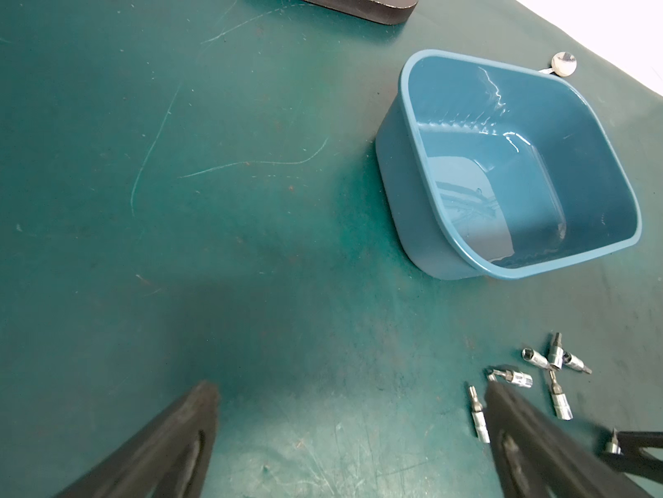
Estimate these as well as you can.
What's the depth of the spot at pixel (526,325) in this frame? Tell me briefly.
=> Approximately 23.0 cm.
What's the distance between the spot at pixel (51,55) and the spot at pixel (395,24)? Tell me briefly.
=> Somewhere around 28.0 cm.
What distance is there between the spot at pixel (526,325) and the spot at pixel (135,281)? Tell me briefly.
=> About 28.6 cm apart.
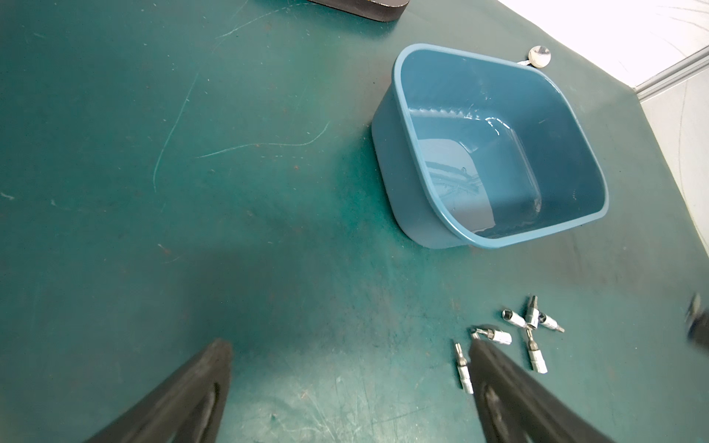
What's the depth of the spot at pixel (293,393) in this frame? Tell me briefly.
=> Approximately 15.1 cm.
What's the distance between the spot at pixel (385,289) and the spot at pixel (498,387)? Tell me briefly.
=> Somewhere around 11.7 cm.
What distance is there between the spot at pixel (164,342) and the spot at pixel (290,240)? Tell me briefly.
=> About 8.7 cm apart.
